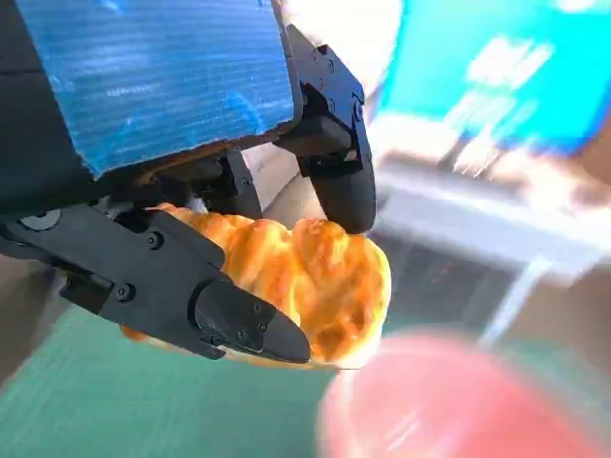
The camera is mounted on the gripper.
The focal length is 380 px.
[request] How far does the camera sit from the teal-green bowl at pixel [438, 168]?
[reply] no teal-green bowl visible
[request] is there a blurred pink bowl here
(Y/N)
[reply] Y
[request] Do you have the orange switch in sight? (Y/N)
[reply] N
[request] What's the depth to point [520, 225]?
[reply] 94 centimetres
